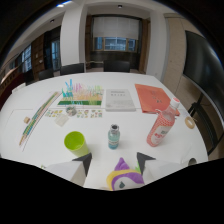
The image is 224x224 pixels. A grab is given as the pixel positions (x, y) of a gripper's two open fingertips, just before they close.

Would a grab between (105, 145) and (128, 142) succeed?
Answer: No

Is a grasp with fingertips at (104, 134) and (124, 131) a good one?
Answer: Yes

